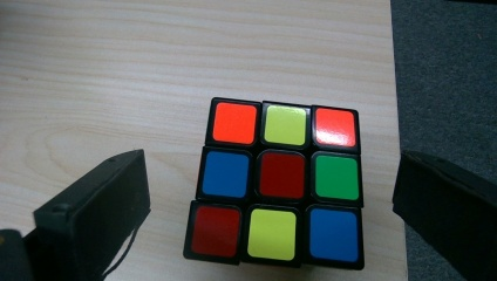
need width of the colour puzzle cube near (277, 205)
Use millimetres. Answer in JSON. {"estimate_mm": 58}
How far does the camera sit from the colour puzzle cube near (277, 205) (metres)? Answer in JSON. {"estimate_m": 0.088}
